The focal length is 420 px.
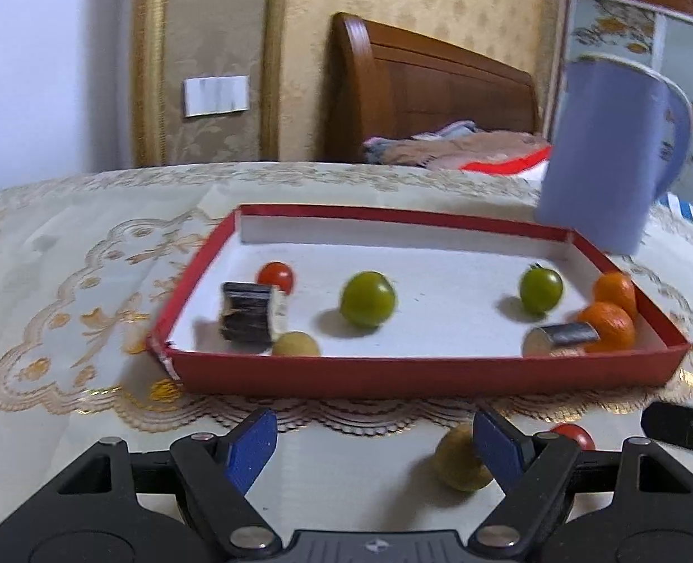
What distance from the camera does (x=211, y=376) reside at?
18.7 centimetres

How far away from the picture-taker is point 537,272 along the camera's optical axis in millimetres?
278

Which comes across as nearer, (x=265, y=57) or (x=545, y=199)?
(x=545, y=199)

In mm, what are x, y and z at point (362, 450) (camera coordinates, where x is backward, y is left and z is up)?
(-178, -6, -76)

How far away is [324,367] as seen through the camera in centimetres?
18.5

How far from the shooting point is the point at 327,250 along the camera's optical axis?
35.1 centimetres

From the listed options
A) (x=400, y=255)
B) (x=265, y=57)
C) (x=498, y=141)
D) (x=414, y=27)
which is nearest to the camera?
(x=400, y=255)

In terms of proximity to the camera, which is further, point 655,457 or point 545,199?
point 545,199

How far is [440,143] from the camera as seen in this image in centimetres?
129.2

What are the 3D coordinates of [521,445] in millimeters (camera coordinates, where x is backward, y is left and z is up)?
(-97, -45, -42)

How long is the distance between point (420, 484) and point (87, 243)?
0.37m

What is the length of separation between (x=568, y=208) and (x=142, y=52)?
2.729 feet

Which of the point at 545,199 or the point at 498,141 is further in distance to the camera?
the point at 498,141

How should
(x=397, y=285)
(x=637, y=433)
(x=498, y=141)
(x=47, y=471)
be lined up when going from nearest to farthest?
1. (x=47, y=471)
2. (x=637, y=433)
3. (x=397, y=285)
4. (x=498, y=141)

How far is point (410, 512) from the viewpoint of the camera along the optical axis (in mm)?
149

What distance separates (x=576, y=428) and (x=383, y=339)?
12.6 cm

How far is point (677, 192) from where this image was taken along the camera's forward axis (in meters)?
2.60

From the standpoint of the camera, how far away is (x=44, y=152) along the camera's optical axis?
697 millimetres

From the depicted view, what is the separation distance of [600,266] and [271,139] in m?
0.94

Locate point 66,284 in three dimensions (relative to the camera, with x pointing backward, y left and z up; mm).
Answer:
(-289, 230, 2)

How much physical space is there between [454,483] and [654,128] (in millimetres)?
461

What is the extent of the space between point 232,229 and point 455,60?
1.61m

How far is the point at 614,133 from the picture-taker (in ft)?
1.24
